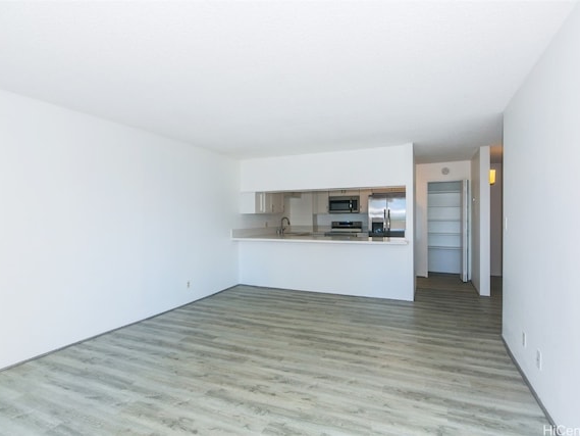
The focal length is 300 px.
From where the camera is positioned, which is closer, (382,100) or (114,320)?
(382,100)

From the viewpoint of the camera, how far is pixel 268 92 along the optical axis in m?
2.63

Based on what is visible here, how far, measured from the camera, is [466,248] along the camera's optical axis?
576 centimetres

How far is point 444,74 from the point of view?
2.24 m

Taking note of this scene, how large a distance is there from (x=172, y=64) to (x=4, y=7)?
33.4 inches

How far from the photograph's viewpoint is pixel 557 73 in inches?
68.0

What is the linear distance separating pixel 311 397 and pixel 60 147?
323 centimetres

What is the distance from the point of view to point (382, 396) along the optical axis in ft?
7.14

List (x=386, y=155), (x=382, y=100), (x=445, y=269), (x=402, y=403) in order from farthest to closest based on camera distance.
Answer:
(x=445, y=269) > (x=386, y=155) > (x=382, y=100) > (x=402, y=403)

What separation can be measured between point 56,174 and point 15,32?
59.6 inches

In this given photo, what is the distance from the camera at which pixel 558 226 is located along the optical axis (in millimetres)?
1690

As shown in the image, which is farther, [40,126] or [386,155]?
[386,155]

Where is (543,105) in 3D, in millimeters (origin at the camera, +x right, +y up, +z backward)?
(1670, 737, -1935)

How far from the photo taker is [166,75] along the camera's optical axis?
7.63 ft

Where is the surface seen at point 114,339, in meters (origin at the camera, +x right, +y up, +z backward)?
(-1.87, -1.30, -3.33)

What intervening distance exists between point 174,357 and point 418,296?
12.1ft

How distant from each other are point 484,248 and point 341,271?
2.31 meters

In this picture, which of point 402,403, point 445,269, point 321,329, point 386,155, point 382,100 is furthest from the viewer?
point 445,269

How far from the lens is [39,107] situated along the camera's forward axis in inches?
114

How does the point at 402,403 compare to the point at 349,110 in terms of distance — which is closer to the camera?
the point at 402,403

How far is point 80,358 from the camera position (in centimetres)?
289

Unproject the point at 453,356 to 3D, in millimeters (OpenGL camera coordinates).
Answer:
(1509, -1279, -2749)

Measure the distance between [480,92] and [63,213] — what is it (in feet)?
13.3
